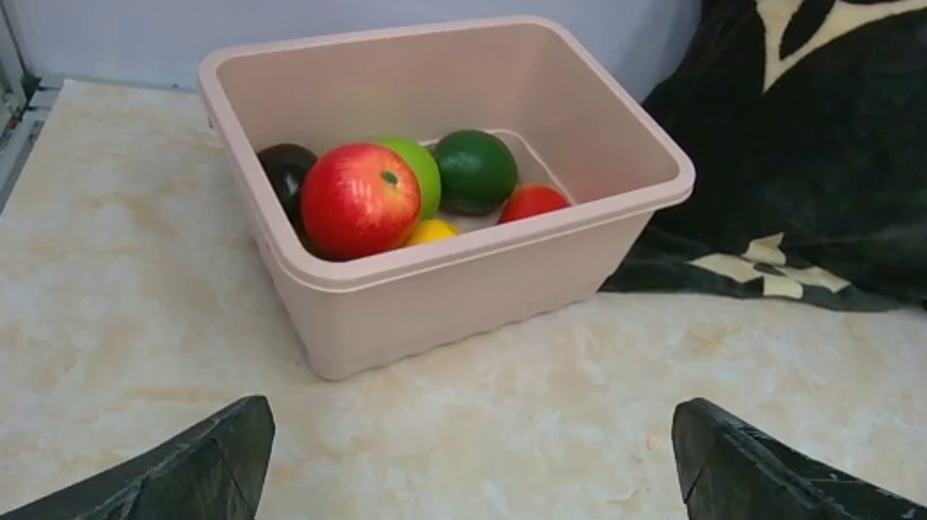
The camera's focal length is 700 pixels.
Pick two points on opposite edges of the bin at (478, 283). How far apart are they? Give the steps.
Actual span ≈ 22.9 cm
Edge pixels: (413, 28), (509, 321)
Span in pixels = sqrt((509 - 413)^2 + (321 - 28)^2) = 308 px
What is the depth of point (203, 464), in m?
0.11
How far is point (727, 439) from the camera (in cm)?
11.9
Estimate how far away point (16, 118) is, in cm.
61.9
